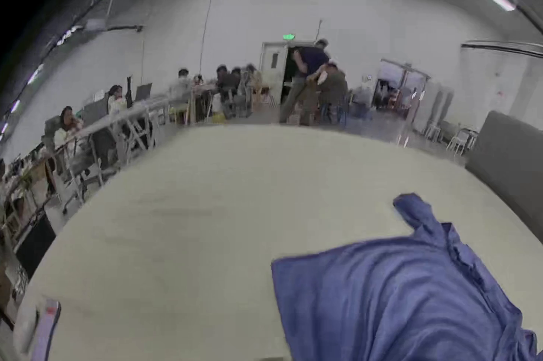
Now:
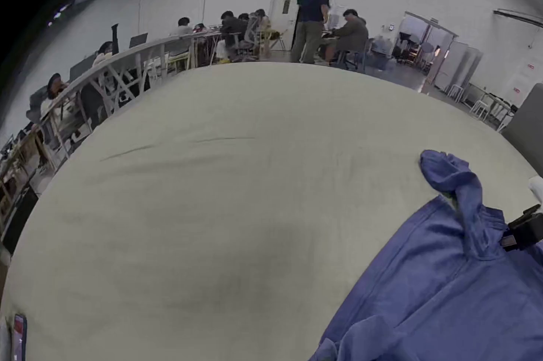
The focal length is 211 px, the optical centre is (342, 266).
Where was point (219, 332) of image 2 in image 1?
[220, 301]
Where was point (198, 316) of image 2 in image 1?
[209, 293]
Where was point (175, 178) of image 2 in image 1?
[194, 222]
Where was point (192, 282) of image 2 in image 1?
[207, 277]
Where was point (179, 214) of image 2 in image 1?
[198, 243]
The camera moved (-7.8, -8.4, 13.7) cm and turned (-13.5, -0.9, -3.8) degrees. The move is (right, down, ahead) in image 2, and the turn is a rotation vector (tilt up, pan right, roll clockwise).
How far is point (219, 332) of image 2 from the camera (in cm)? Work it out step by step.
In image 1: (220, 301)
Lens distortion: too large to triangulate
Depth ≈ 15.3 cm
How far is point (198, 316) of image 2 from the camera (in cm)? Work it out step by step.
In image 1: (209, 293)
Lens distortion: too large to triangulate
Depth ≈ 15.4 cm
